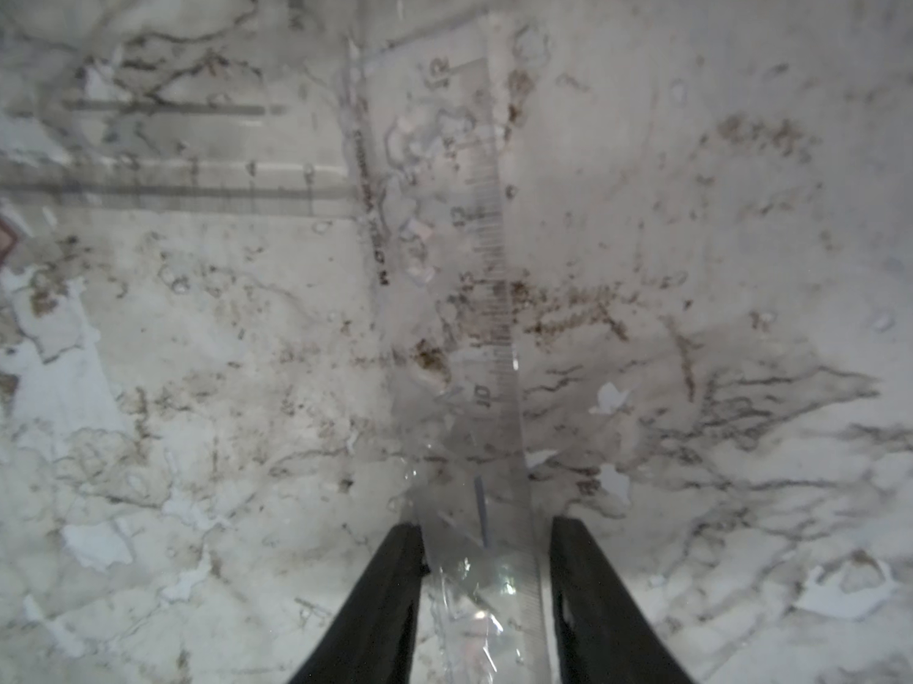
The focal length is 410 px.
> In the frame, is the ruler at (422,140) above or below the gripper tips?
In the frame, the ruler at (422,140) is above the gripper tips.
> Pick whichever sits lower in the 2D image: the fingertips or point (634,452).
In the 2D image, the fingertips appear lower than point (634,452).
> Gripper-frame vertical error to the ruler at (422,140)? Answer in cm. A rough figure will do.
The gripper should go 8 centimeters up.
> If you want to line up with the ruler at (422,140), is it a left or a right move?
That's left.
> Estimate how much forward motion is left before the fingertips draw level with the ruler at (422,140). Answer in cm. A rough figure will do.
2 centimeters in the pointing direction.
